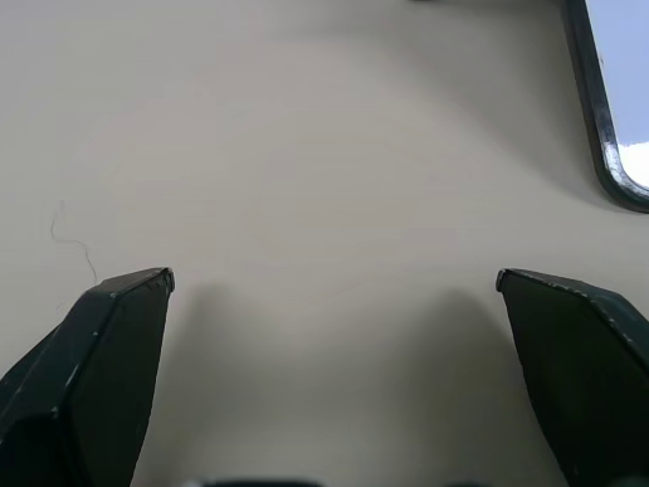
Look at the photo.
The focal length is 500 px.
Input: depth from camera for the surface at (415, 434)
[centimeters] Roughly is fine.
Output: 9 cm
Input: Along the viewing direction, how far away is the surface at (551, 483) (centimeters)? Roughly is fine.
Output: 9 cm
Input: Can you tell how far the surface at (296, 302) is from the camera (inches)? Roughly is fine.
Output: 4 in
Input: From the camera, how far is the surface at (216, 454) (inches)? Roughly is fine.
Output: 4 in
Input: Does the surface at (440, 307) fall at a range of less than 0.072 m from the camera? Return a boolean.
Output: False
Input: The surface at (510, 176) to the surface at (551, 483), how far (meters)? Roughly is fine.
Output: 0.07 m
